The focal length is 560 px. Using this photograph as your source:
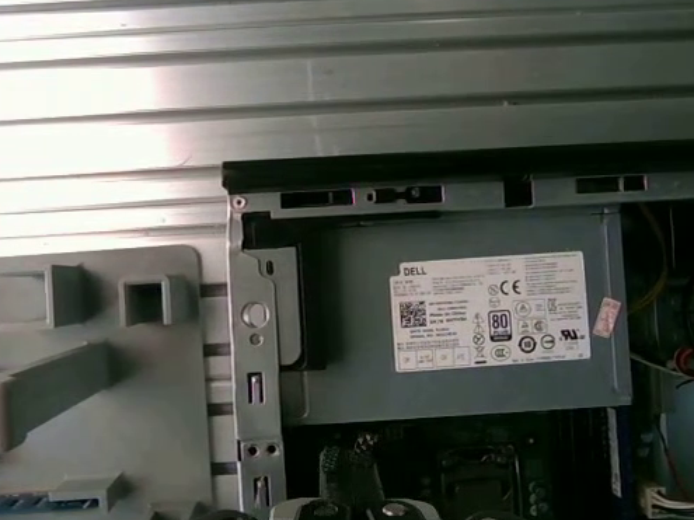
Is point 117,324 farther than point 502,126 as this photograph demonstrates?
No

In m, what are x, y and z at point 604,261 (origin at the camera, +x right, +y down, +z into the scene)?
(0.101, 0.001, 0.224)

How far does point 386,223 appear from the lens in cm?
21.8

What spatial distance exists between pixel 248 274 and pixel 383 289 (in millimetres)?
53

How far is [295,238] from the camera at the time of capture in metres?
0.209

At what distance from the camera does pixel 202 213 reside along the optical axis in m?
0.368

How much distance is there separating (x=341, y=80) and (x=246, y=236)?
20.9cm

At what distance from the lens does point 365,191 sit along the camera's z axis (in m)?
0.208

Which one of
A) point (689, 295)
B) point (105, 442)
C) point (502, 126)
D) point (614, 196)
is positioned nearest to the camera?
point (614, 196)

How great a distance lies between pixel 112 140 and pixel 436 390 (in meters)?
0.275

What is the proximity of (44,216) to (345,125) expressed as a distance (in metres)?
0.212

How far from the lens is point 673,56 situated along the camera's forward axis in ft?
1.291

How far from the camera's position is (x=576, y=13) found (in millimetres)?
389

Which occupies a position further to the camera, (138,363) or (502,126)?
(502,126)

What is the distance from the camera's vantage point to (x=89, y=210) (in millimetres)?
363

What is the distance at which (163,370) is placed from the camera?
0.359m

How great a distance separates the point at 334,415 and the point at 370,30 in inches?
10.72

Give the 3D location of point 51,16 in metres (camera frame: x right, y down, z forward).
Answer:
(-0.202, -0.167, 0.364)

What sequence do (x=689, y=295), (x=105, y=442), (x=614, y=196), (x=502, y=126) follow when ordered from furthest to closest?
(x=502, y=126) → (x=105, y=442) → (x=689, y=295) → (x=614, y=196)

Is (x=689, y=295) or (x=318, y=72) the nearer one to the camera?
(x=689, y=295)

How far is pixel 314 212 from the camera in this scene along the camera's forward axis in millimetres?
206

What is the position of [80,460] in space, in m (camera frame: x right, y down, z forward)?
(-0.174, 0.131, 0.353)

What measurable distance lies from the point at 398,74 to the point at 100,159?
0.210 metres
